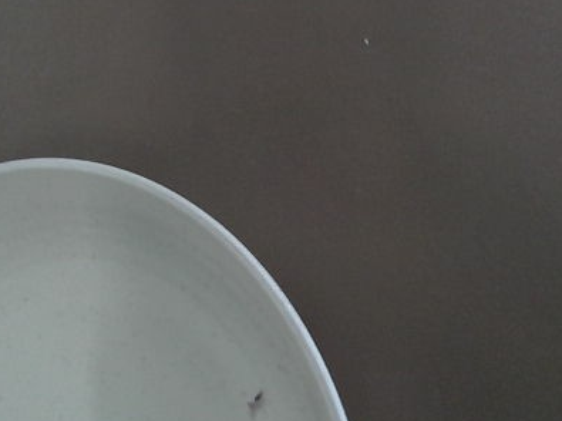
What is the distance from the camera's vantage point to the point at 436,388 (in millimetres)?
191

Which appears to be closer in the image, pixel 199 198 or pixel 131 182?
pixel 131 182

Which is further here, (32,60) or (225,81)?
(32,60)

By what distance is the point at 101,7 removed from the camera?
0.835 ft

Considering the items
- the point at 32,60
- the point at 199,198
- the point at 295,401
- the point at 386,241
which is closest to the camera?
the point at 295,401

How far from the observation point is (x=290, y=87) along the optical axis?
22.2 centimetres

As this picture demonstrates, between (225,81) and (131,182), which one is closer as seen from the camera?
(131,182)

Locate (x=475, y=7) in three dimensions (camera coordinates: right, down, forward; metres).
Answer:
(0.062, -0.064, 0.205)

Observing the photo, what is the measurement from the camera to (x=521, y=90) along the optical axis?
196mm

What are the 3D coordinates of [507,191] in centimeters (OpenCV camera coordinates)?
(6.7, -0.6, 19.3)

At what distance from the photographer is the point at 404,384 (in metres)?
0.20

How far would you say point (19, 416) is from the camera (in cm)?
21.4

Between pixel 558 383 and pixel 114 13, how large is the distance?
0.656 ft

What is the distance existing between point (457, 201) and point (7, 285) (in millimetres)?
143

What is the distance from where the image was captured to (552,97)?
19.3 centimetres

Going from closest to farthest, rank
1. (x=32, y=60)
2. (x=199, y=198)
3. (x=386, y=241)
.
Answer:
(x=386, y=241) < (x=199, y=198) < (x=32, y=60)

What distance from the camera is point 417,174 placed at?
20.3cm

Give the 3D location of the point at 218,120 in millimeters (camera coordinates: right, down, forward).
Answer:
(-22, -32, 229)

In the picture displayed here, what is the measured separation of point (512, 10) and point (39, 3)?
18.3 cm

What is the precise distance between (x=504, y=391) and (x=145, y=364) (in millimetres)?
104

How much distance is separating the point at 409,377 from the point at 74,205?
112mm

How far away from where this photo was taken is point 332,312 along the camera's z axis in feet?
0.67

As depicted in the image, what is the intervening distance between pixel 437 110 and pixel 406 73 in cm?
1.6
